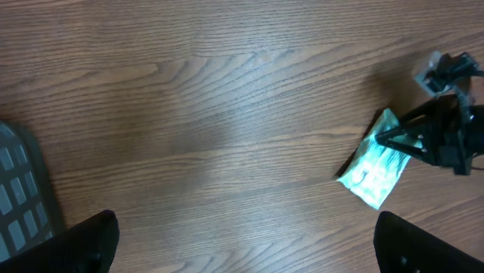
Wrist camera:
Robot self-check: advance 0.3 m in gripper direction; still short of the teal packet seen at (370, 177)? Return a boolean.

false

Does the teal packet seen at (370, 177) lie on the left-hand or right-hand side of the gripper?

right

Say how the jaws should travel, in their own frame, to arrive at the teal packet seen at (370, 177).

0.196 m right / 0.147 m down / 0.239 m forward

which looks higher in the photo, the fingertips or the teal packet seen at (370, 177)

the teal packet seen at (370, 177)

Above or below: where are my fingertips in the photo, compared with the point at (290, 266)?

above

